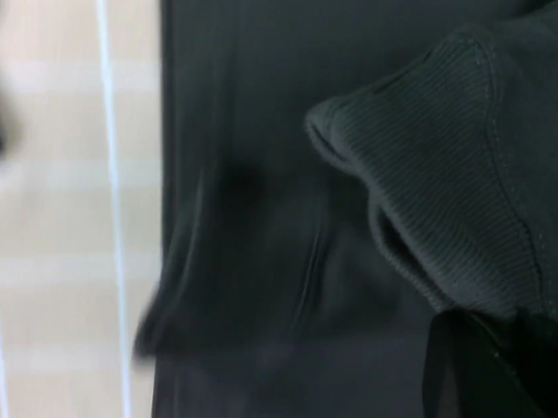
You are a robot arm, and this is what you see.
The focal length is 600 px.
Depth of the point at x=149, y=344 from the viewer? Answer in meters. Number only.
0.237
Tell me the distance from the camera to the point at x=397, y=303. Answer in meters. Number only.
0.252
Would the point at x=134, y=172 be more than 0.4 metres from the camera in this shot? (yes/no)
No.
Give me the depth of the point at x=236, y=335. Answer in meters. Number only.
0.244
